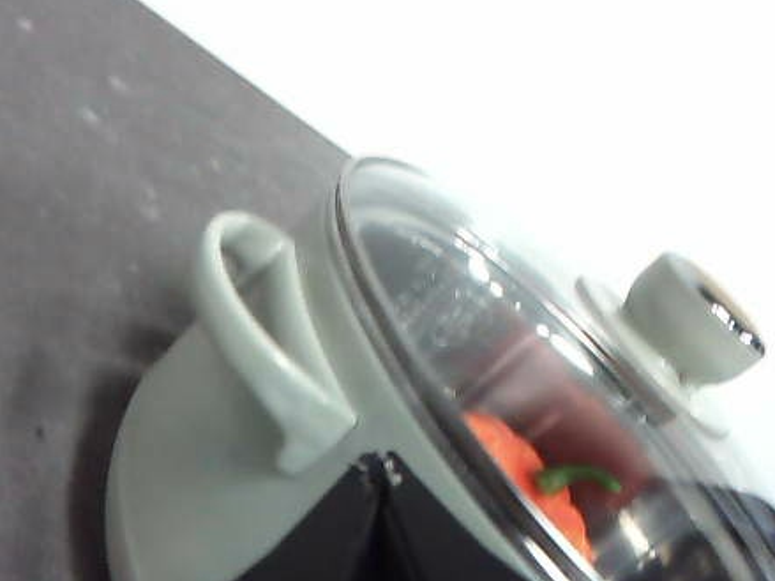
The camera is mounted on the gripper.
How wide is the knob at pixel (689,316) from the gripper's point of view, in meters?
0.029

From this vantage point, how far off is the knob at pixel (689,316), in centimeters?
25.8

